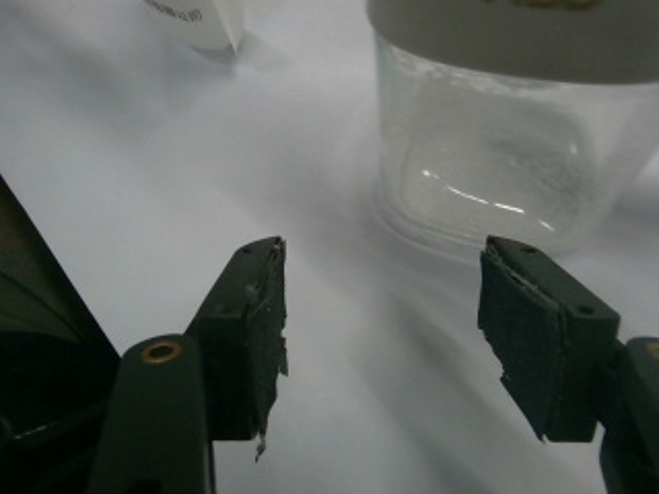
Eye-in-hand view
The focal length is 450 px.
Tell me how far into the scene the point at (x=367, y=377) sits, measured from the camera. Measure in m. Relative to the camera, the point at (x=367, y=377) sits at a depth of 0.13m.
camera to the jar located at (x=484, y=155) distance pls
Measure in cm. The jar located at (x=484, y=155) is at a depth of 16cm.
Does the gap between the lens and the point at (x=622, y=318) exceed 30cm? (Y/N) N
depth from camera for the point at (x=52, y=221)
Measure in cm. Relative to the camera, the point at (x=52, y=221) sits at a depth of 18cm.
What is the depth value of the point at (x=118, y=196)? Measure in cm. The point at (x=118, y=196) sits 18cm from the camera.
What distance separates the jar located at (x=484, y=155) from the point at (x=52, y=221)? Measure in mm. A string stretched from the jar located at (x=484, y=155) to the point at (x=52, y=221) would measure 167mm.
